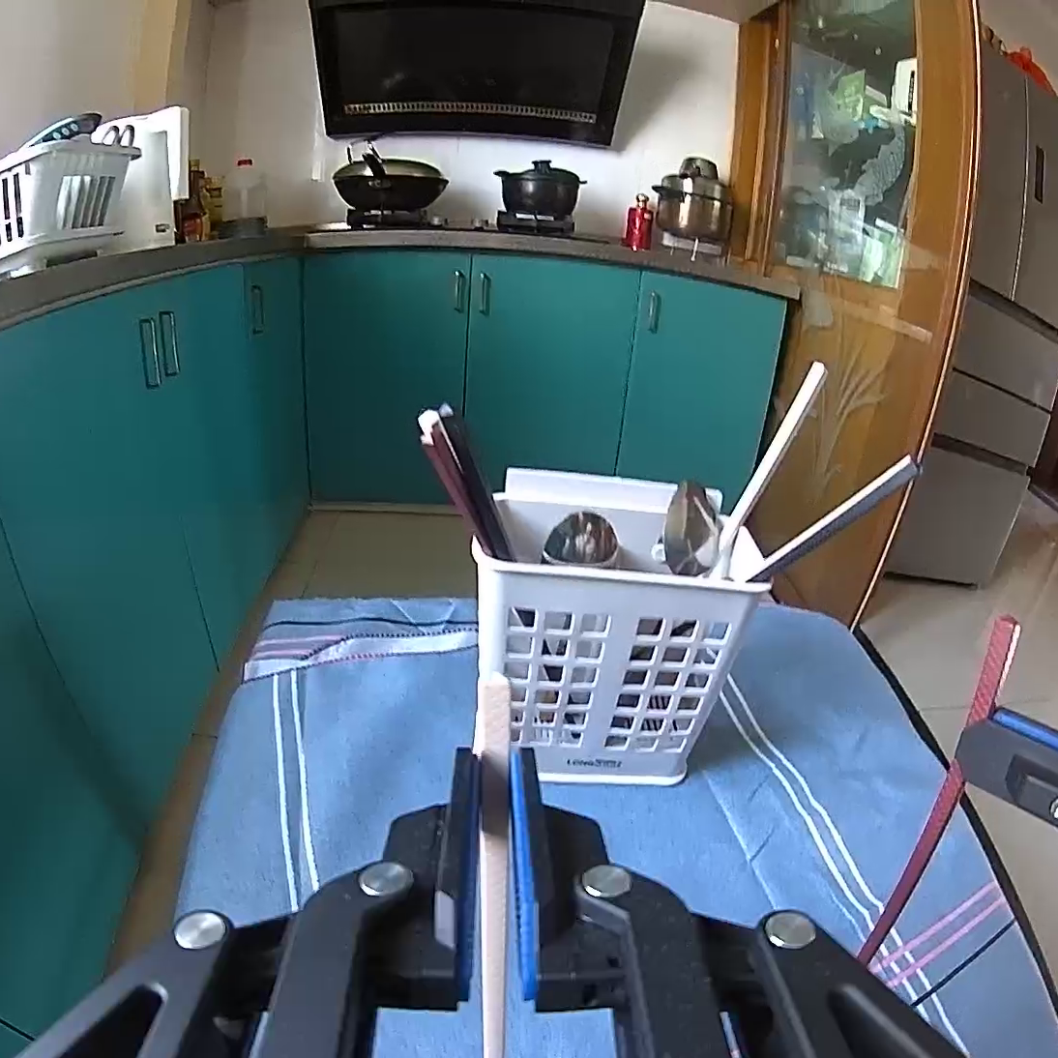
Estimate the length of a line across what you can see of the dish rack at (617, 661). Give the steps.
Actual size ≈ 13.5 cm
Edges: (479, 620), (740, 643)
Size in pixels = sqrt((740 - 479)^2 + (643 - 620)^2) = 262 px
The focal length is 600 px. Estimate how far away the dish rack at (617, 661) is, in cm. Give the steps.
Depth = focal length * actual size / size in pixels = 600 * 13.5 / 262 = 30.9 cm
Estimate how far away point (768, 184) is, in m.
1.351
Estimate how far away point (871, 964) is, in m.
0.247
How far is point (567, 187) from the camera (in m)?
1.324
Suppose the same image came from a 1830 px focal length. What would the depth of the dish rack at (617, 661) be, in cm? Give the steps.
Depth = focal length * actual size / size in pixels = 1830 * 13.5 / 262 = 94.3 cm
